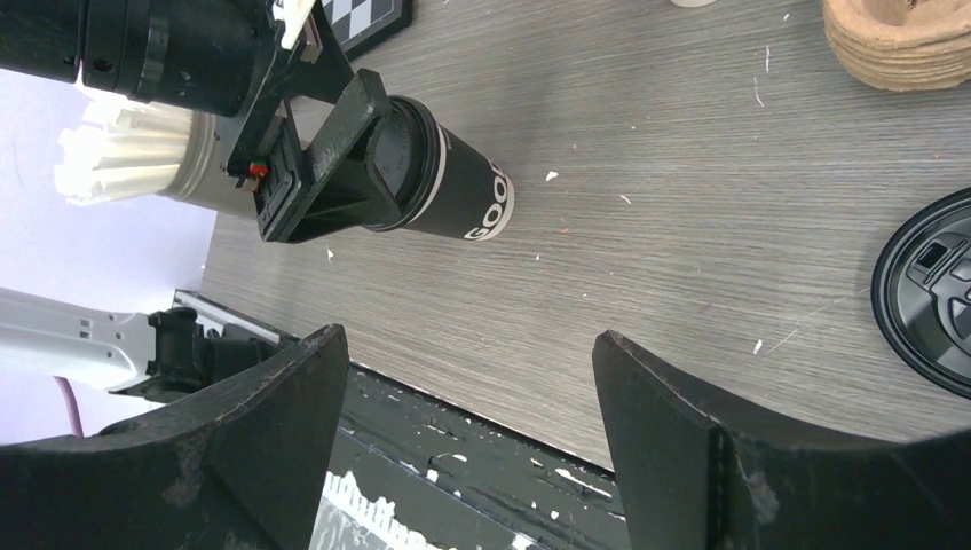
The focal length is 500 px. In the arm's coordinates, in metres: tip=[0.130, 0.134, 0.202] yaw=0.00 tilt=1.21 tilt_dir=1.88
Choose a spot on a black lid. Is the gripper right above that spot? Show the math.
Black lid: pixel (922, 274)
Going straight down, the gripper lands at: (678, 367)
Offset right in the image ~ 0.117 m
Offset up in the image ~ 0.036 m
Image right, in the arm's axes = (cos(yaw), sin(yaw)) = (cos(0.00), sin(0.00)) = (1.000, 0.000)
Image up, in the arm's axes = (-sin(yaw), cos(yaw)) = (0.000, 1.000)
Move = offset right * image right + offset up * image up = 0.117 * (1.000, 0.000) + 0.036 * (0.000, 1.000) = (0.117, 0.036) m
New position = tip + move = (0.130, 0.134) + (0.117, 0.036) = (0.247, 0.170) m
Distance to move = sqrt(0.117**2 + 0.036**2) = 0.122 m
Lined up (within 0.02 m)? 0.122 >= 0.02, so no
